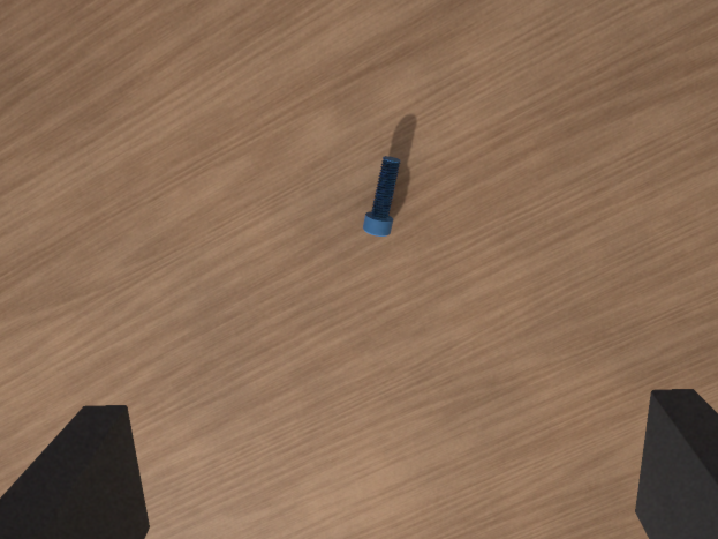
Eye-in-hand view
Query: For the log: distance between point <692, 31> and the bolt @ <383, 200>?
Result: ~0.105 meters.
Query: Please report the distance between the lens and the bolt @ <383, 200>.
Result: ~0.212 meters.
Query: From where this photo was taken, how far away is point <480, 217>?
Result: ~0.218 meters.
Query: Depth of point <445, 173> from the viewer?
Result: ~0.214 meters.
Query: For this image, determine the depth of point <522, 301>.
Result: ~0.227 meters.
